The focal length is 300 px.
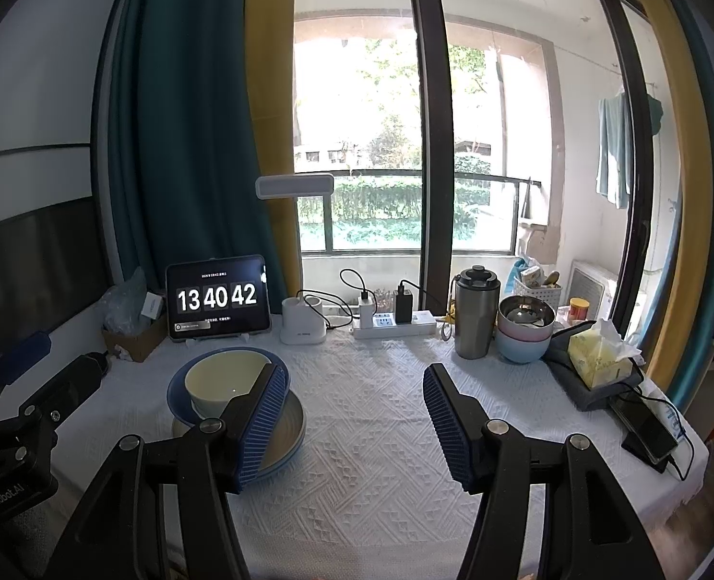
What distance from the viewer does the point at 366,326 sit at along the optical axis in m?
0.624

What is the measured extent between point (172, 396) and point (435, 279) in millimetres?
657

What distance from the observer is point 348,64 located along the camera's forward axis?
3.755ft

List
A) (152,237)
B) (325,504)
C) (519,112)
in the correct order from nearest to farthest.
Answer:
1. (325,504)
2. (152,237)
3. (519,112)

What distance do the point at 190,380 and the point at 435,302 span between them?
63.6 cm

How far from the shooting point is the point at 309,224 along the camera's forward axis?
7.070ft

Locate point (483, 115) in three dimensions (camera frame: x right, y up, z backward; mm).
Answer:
(959, 1309, -1793)

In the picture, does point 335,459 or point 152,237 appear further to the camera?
point 152,237

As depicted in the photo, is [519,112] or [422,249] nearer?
[422,249]

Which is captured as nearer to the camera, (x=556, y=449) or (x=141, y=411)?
(x=556, y=449)

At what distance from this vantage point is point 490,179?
2034mm

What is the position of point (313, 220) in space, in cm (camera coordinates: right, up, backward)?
(-32.6, 51.7, -213.8)

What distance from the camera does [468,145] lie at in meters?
1.910

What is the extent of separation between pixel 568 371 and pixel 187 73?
100.9 cm

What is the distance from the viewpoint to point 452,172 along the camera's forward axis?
679mm

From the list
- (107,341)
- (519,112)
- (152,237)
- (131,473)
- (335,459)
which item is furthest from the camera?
(519,112)

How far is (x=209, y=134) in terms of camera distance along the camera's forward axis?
0.528 metres

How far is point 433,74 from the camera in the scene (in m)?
0.569

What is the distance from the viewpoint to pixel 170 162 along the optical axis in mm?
533

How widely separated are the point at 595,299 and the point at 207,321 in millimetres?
2419

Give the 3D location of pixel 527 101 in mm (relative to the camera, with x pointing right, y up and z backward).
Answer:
(1324, 1453, -1656)

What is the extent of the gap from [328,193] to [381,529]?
55.2 cm

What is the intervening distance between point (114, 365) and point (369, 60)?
157.6 cm
